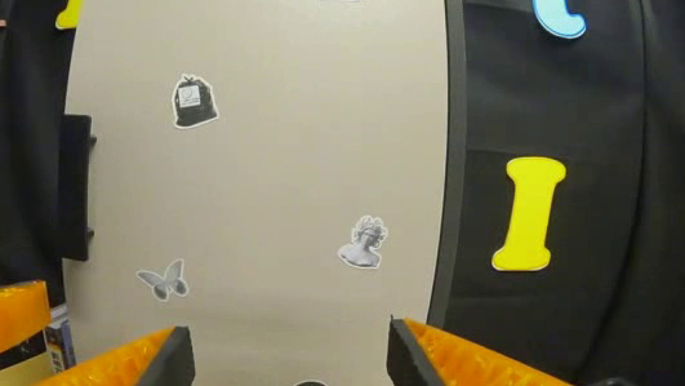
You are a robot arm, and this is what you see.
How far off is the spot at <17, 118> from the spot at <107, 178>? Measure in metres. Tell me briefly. The distance from the spot at <107, 178> to the spot at <17, 118> is 0.867 metres.
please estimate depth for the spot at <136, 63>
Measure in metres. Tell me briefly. Measured from the camera, the spot at <136, 63> is 0.350 metres away.
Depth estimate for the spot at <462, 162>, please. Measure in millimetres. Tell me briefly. The spot at <462, 162> appears at a camera distance of 326 millimetres.
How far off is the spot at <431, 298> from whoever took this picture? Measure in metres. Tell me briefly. The camera is separated from the spot at <431, 298> by 0.342 metres.
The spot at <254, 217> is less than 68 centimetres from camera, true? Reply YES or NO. YES
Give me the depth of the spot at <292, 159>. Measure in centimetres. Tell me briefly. From the lens, the spot at <292, 159> is about 35.0 centimetres away.
